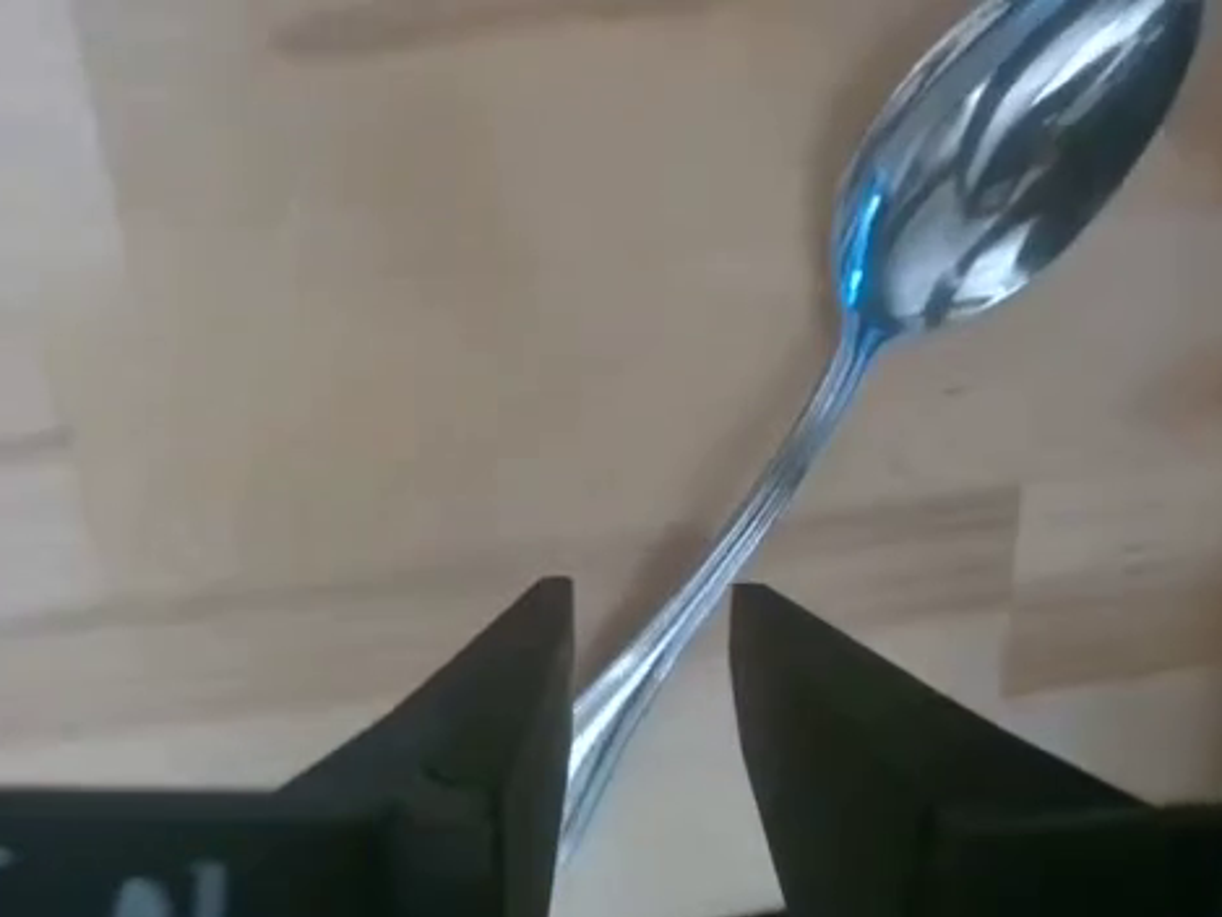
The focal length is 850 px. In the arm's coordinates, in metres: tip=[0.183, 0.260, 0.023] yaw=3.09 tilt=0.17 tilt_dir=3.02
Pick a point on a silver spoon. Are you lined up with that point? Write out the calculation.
Silver spoon: pixel (1007, 141)
Going straight down, the gripper lands at: (599, 488)
Offset right in the picture ≈ 0.064 m
Offset up in the picture ≈ 0.058 m
Picture right, in the arm's axes = (cos(yaw), sin(yaw)) = (cos(3.09), sin(3.09)) = (-0.999, 0.052)
Picture up, in the arm's axes = (-sin(yaw), cos(yaw)) = (-0.052, -0.999)
Move = offset right × picture right + offset up × picture up = 0.064 × (-0.999, 0.052) + 0.058 × (-0.052, -0.999) = (-0.067, -0.055) m
New position = tip + move = (0.183, 0.260) + (-0.067, -0.055) = (0.116, 0.205) m
Distance to move = √((-0.067)² + (-0.055)²) = 0.087 m
Lined up (within 0.02 m)? 0.087 ≥ 0.02, so no
